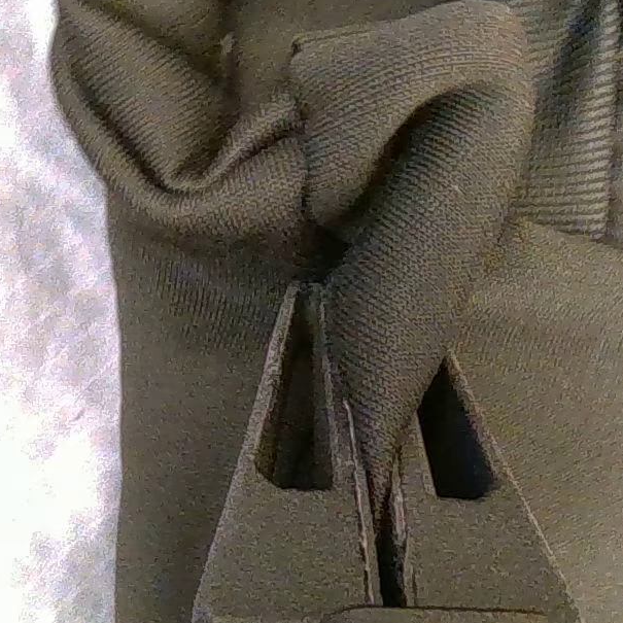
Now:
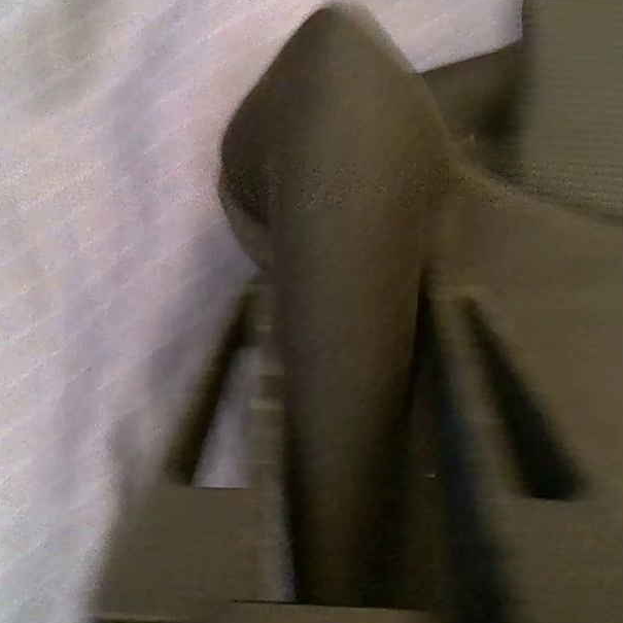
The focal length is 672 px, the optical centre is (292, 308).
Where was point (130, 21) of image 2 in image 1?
out of view
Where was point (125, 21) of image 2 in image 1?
out of view
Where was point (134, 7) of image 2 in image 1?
out of view
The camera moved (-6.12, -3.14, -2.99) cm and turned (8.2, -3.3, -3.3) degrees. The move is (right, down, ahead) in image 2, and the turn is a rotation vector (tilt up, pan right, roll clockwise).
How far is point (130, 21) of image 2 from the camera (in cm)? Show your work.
In image 1: out of view, so can't triangulate
Estimated depth ≈ 14.3 cm
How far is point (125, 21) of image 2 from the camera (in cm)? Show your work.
In image 1: out of view, so can't triangulate
Estimated depth ≈ 14.2 cm
